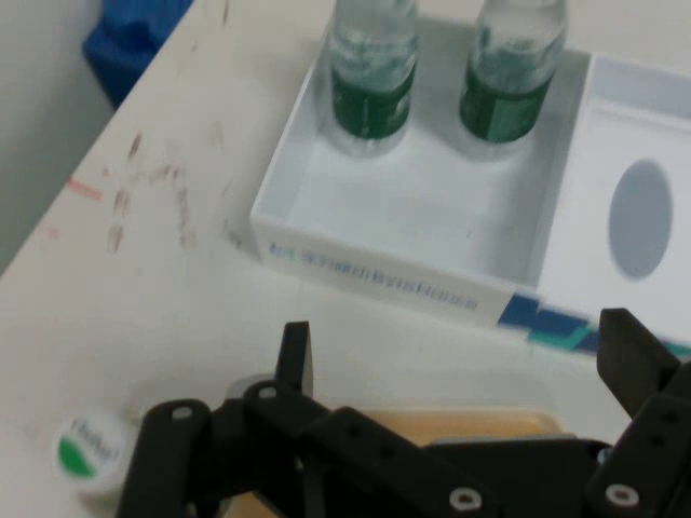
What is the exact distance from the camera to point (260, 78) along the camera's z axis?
58.0 cm

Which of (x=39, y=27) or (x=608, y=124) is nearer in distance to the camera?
(x=608, y=124)

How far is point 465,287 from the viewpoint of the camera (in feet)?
1.404

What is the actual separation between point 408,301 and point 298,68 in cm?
24.3

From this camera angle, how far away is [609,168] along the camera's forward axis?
0.451 m

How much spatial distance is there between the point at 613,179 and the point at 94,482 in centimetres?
36.6

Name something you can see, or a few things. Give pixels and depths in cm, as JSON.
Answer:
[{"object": "box", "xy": [378, 271], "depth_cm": 44.6}, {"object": "white-and-green bottle cap", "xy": [93, 453], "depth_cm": 28.5}]

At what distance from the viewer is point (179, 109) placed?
0.567 metres

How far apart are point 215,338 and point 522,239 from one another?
24.6 centimetres

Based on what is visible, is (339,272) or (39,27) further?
(39,27)

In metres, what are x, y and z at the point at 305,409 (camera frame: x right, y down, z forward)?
(-0.008, 0.030, 0.130)

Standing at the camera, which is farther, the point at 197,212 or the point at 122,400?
the point at 197,212

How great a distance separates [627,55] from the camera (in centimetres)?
58.2

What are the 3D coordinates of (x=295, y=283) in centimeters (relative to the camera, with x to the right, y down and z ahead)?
(-3.9, 1.9, 50.0)

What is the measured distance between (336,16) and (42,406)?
0.335 m

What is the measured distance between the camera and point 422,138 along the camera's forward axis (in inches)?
21.53

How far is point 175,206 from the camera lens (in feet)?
1.735

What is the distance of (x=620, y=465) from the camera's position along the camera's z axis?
100 mm
